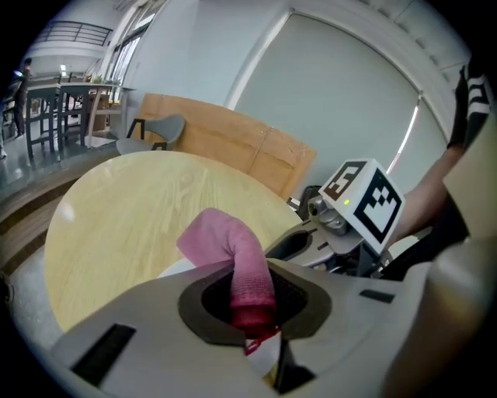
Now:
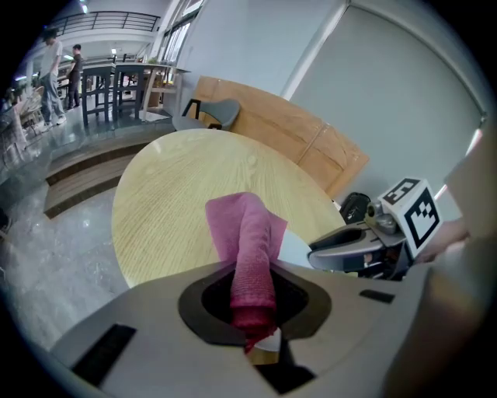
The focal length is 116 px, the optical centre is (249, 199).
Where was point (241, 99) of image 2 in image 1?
[186, 114]
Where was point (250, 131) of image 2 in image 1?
[197, 145]
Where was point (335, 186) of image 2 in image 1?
[289, 185]
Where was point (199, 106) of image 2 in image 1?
[144, 125]
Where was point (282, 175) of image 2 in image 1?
[223, 188]
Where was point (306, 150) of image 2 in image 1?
[255, 156]
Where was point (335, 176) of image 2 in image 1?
[287, 175]
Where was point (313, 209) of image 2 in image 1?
[261, 217]
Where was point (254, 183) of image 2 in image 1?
[185, 205]
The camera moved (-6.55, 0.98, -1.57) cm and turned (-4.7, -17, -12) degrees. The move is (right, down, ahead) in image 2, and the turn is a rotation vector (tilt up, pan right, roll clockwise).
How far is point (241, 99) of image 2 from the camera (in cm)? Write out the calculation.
In image 1: (186, 114)
Lens distortion: too large to triangulate
Depth: about 93.0 cm
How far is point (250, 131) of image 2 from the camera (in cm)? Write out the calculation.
In image 1: (197, 145)
Lens distortion: too large to triangulate
Depth: about 101.1 cm
